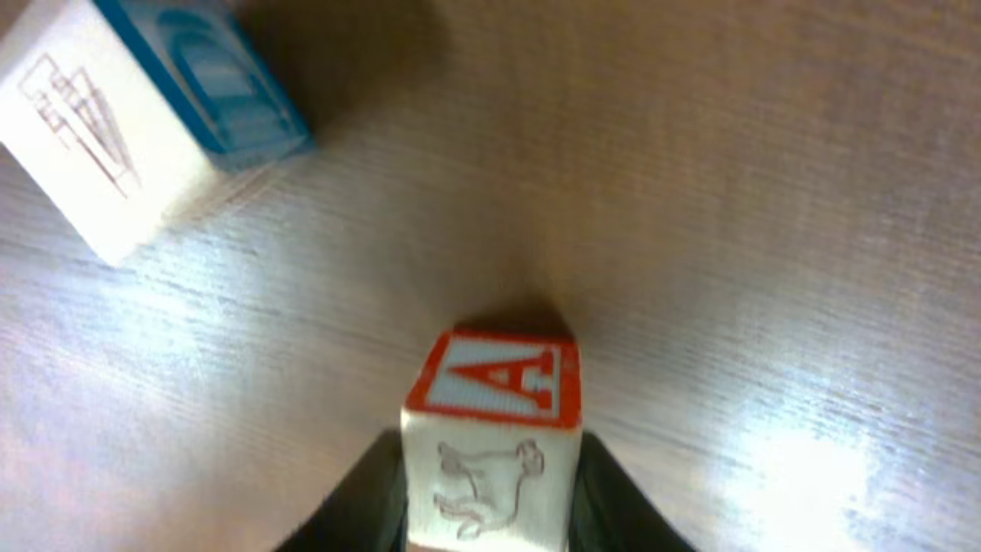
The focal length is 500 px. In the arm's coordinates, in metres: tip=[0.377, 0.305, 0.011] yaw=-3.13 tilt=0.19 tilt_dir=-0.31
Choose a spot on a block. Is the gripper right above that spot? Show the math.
Block: pixel (492, 411)
Going straight down, the gripper lands at: (485, 456)
Gap right in the image ≈ 0.003 m
Gap up in the image ≈ 0.018 m
Image right, in the arm's axes = (cos(yaw), sin(yaw)) = (cos(-3.13), sin(-3.13)) = (-1.000, -0.012)
Image up, in the arm's axes = (-sin(yaw), cos(yaw)) = (0.012, -1.000)
Move = gap right · image right + gap up · image up = 0.003 · (-1.000, -0.012) + 0.018 · (0.012, -1.000) = (-0.003, -0.018) m
New position = tip + move = (0.377, 0.305) + (-0.003, -0.018) = (0.374, 0.287) m
Length of the move = √((-0.003)² + (-0.018)²) = 0.018 m
Lined up (within 0.02 m)? 0.018 < 0.02, so yes
